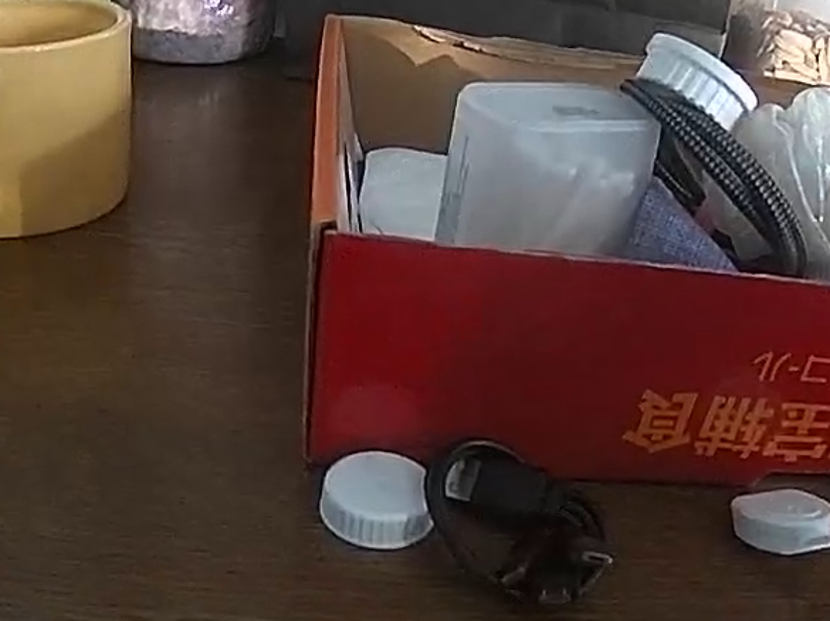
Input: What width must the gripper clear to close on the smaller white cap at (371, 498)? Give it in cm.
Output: The smaller white cap at (371, 498): about 2.6 centimeters.
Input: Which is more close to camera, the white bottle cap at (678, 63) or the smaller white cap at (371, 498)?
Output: The smaller white cap is in front.
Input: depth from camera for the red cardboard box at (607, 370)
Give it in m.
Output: 0.273 meters, roughly.
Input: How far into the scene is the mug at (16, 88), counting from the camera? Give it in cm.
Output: The depth is 35.3 centimeters.
